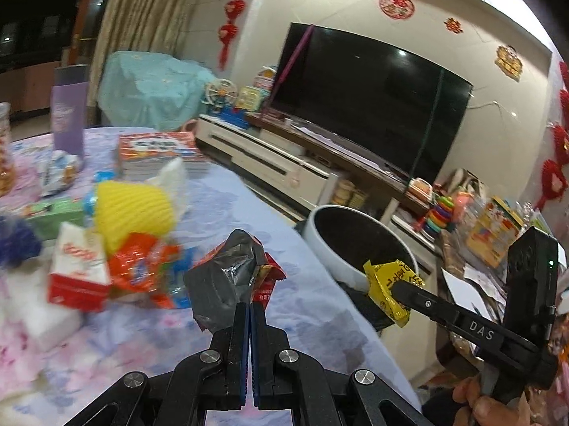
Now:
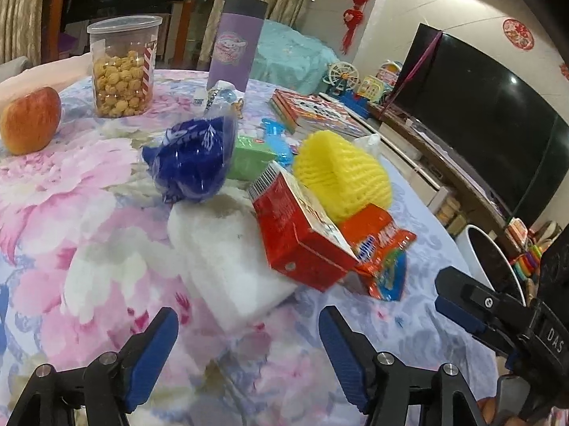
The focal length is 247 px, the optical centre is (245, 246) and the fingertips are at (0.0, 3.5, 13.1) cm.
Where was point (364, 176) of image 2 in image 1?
[127, 210]
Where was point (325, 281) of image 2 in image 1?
[93, 304]
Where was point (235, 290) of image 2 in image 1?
[31, 322]
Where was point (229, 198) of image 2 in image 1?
[35, 260]
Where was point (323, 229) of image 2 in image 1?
[84, 266]
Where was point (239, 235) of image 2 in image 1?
[37, 284]
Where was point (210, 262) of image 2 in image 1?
[20, 306]
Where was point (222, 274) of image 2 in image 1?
[25, 313]
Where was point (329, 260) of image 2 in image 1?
[82, 290]
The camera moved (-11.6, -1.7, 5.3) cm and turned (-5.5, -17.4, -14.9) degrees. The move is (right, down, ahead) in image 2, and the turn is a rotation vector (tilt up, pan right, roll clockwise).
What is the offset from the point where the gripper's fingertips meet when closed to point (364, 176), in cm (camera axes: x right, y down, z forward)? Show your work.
Match in image 1: (127, 210)
Lens distortion: too large to triangulate
Estimated depth ≈ 16.1 cm
Right of the camera ≈ 8.7 cm
Down from the camera ≈ -5.2 cm
Offset = (right, down, depth) - fingertips = (8.7, -5.2, 16.1) - (0.0, 3.5, 13.1) = (8.7, -8.7, 3.0) cm
Would closing now pinch that exact spot? no
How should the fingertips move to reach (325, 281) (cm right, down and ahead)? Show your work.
Match in image 1: (93, 304)
Lens distortion: too large to triangulate
Estimated depth ≈ 13.6 cm
Right of the camera ≈ 4.6 cm
Down from the camera ≈ 2.0 cm
Offset = (right, down, depth) - fingertips = (4.6, 2.0, 13.6) - (0.0, 3.5, 13.1) = (4.6, -1.5, 0.5) cm
Would closing now pinch that exact spot? maybe
